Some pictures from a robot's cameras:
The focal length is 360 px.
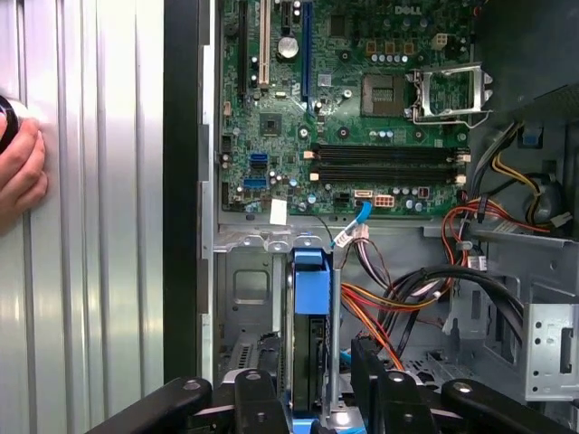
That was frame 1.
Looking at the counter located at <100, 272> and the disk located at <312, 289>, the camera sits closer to the disk.
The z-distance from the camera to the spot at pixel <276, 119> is 349 mm.
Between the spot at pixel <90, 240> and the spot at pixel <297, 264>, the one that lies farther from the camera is the spot at pixel <90, 240>.
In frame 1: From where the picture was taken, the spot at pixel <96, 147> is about 367 mm away.
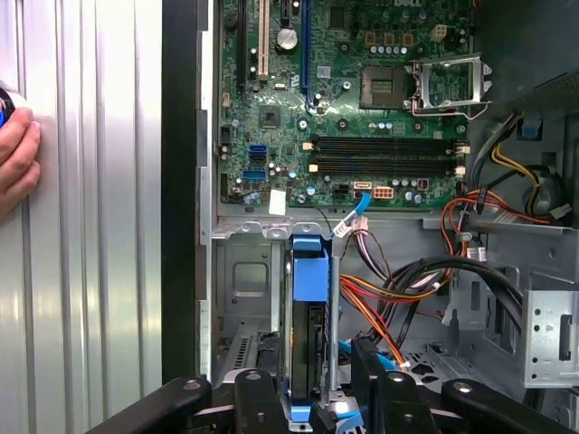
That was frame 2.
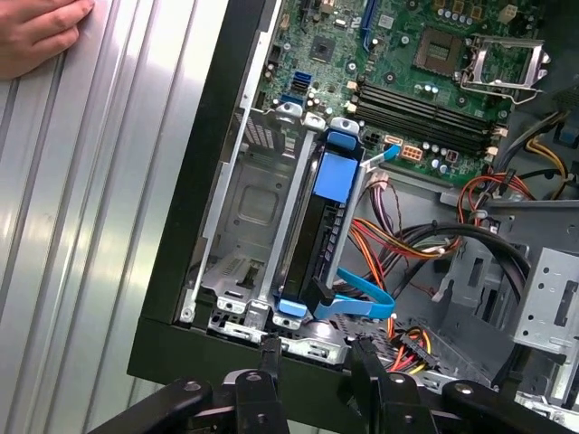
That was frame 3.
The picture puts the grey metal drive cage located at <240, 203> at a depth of 368 mm.
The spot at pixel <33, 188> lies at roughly 366 mm from the camera.
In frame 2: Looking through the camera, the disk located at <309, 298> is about 217 mm away.
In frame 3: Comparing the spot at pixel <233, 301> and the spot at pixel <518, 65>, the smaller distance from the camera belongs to the spot at pixel <233, 301>.
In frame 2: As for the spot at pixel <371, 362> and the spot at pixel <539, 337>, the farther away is the spot at pixel <539, 337>.
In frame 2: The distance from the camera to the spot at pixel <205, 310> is 206 mm.
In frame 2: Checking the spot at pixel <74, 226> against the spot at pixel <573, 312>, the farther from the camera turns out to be the spot at pixel <74, 226>.
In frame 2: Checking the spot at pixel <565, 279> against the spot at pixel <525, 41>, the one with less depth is the spot at pixel <565, 279>.
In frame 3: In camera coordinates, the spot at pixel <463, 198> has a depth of 361 mm.
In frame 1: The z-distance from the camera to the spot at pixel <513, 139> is 338 mm.
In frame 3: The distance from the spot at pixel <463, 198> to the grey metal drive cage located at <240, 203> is 227 mm.
